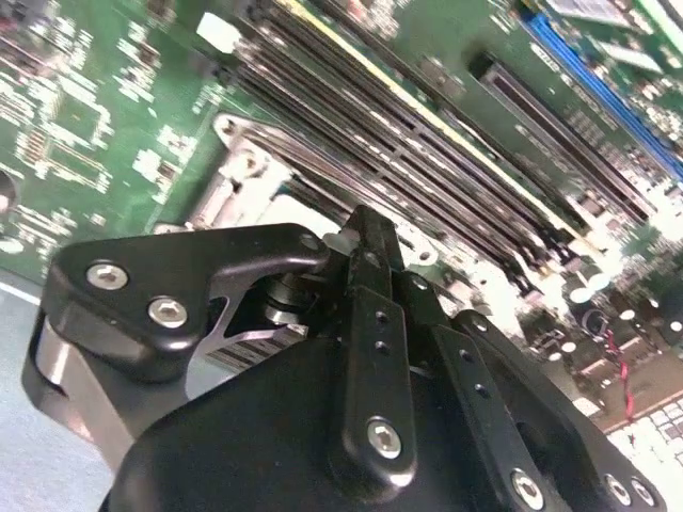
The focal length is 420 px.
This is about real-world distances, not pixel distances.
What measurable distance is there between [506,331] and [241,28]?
0.18m

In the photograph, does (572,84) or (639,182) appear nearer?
(572,84)

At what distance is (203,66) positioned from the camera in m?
0.12

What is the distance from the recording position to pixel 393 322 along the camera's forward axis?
92 millimetres

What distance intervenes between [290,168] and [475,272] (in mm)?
94

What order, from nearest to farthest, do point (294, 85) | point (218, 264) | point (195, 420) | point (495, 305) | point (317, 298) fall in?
point (195, 420)
point (218, 264)
point (317, 298)
point (294, 85)
point (495, 305)

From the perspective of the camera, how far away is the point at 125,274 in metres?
0.07

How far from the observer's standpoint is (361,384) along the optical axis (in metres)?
0.07

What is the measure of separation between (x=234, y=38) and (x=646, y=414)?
22.4 cm

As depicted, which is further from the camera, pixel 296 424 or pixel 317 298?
pixel 317 298

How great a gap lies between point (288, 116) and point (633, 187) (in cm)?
12.9

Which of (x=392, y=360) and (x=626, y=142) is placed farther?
(x=626, y=142)

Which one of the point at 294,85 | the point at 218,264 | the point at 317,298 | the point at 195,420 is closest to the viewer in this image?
the point at 195,420

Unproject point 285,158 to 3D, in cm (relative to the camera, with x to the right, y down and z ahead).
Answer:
(-2.0, -3.5, 15.6)

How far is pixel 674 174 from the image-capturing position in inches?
6.10

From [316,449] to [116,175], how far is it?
0.14 m

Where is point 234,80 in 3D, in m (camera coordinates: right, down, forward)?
(-0.034, -0.056, 0.135)

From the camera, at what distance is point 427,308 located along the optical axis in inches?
4.42

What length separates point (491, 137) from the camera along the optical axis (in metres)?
0.15

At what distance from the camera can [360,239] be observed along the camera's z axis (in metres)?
0.14

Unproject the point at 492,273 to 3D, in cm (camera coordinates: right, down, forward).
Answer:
(6.9, 0.9, 19.0)

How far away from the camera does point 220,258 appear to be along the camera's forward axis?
89mm

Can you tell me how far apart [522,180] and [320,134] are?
0.08 m
